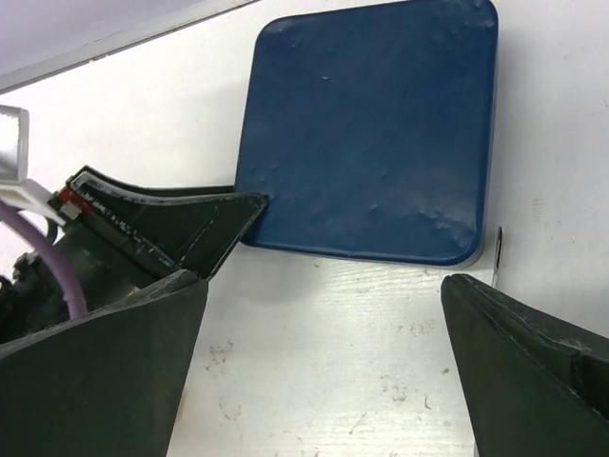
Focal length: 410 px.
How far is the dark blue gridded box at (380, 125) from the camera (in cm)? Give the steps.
Physical size ≈ 18.2 cm
Opposite edges: (245, 114), (491, 135)
Apparent size = √((491 - 245)² + (135 - 114)²) = 247 px
Distance = focal length × physical size / apparent size = 410 × 18.2 / 247 = 30.2 cm
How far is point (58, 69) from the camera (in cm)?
53.3
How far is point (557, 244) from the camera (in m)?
0.29
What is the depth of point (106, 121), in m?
0.48
